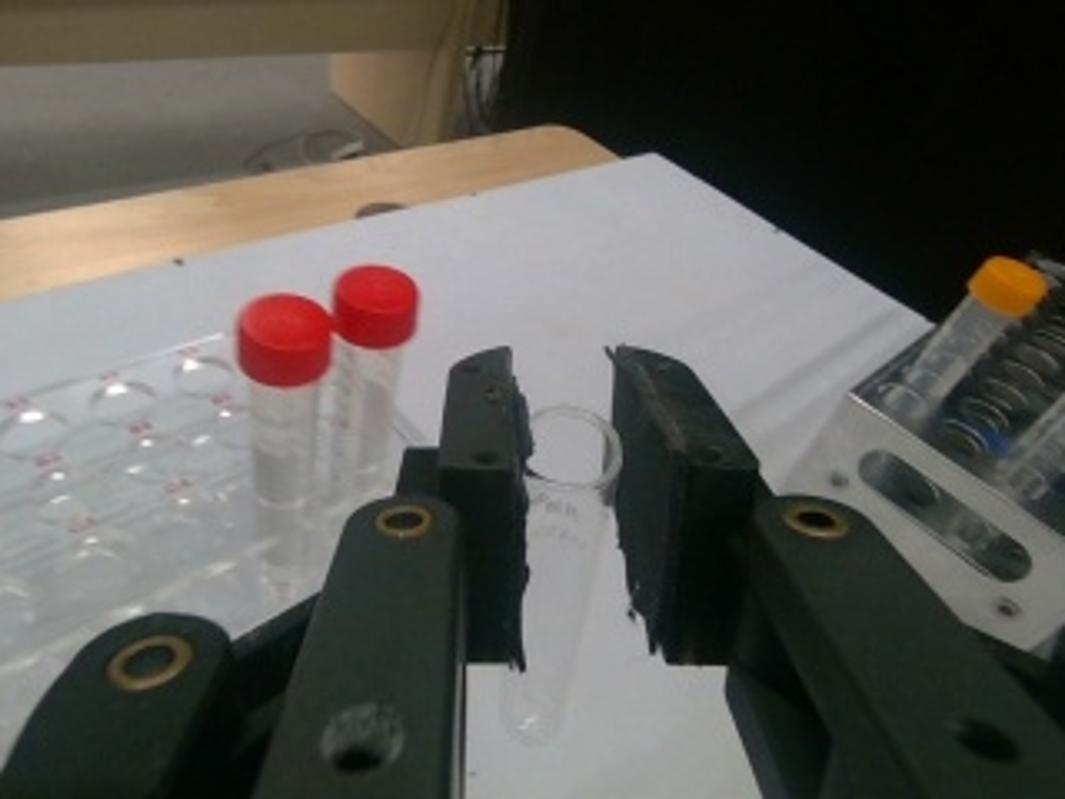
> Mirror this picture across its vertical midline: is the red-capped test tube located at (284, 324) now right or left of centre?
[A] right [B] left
[A]
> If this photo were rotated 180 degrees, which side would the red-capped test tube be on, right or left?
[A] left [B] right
[B]
